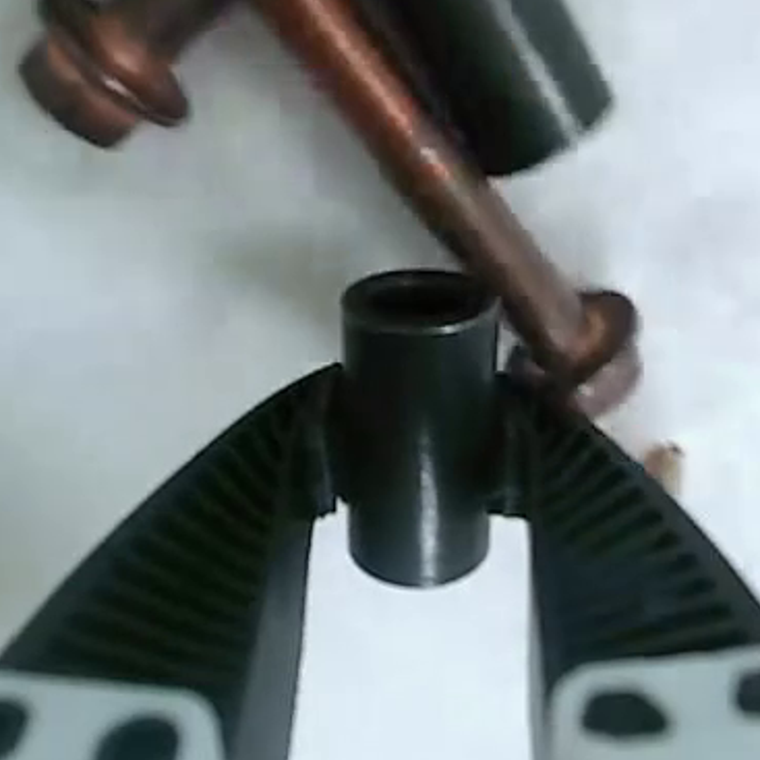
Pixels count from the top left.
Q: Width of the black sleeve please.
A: The black sleeve: about 22 millimeters.
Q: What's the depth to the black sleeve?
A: It's roughly 115 millimeters from the lens.
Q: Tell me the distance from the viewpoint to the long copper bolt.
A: The camera is 113 millimeters from the long copper bolt.
